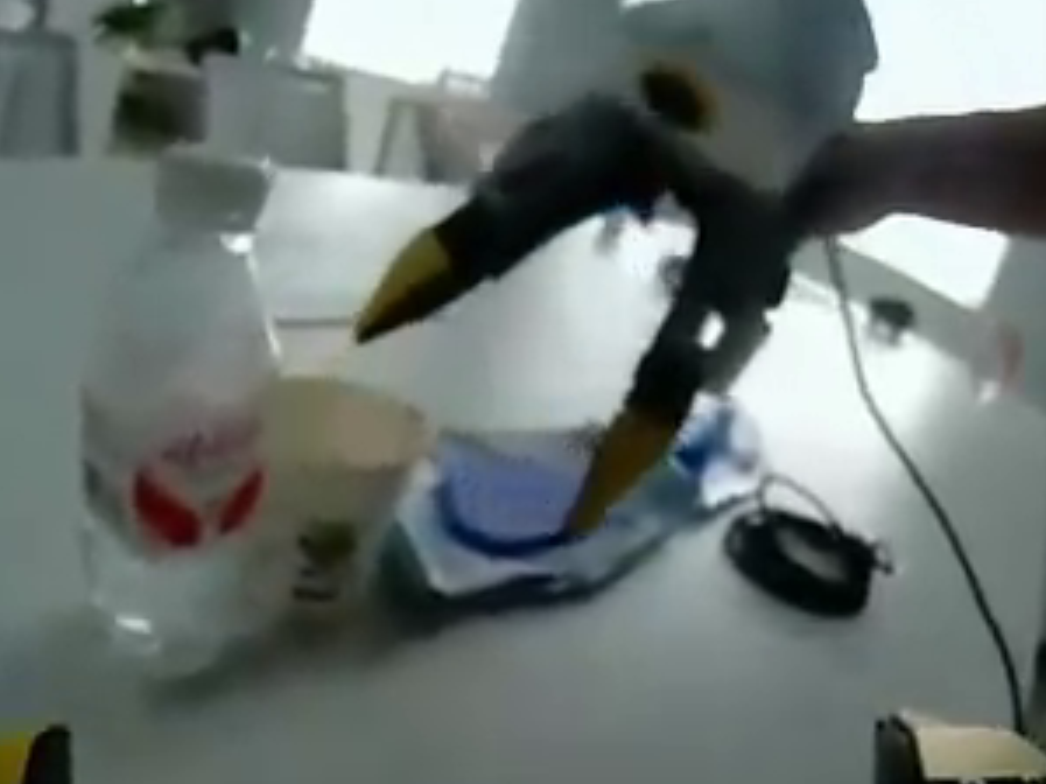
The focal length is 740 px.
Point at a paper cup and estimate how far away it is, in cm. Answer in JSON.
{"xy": [348, 446], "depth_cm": 26.9}
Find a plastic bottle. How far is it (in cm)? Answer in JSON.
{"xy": [183, 369], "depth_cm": 19.5}
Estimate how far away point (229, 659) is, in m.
0.26
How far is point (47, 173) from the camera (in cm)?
80.0
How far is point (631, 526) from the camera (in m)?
0.42
